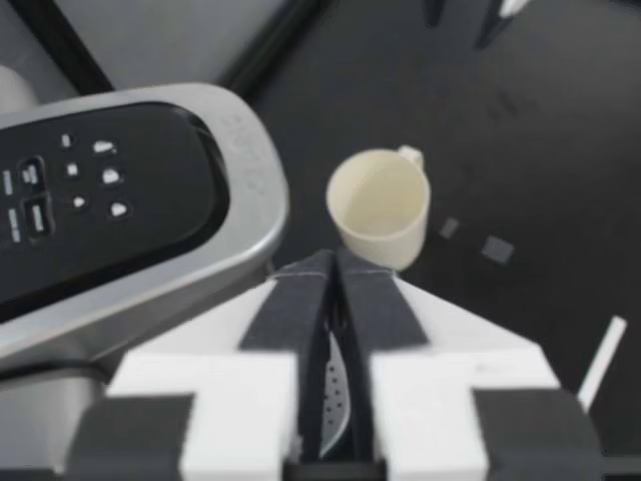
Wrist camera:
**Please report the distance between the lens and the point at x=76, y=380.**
I'd say 23.5 centimeters.

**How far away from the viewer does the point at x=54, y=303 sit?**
Approximately 22.6 centimeters.

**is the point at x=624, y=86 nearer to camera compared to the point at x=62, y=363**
No

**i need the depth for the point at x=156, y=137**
That's 25.6 centimeters.

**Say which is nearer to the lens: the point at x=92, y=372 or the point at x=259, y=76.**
The point at x=92, y=372 is closer to the camera.

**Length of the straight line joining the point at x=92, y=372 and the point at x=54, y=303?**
Looks like 3.5 centimeters.

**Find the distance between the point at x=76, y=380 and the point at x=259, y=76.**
Approximately 45.4 centimeters.

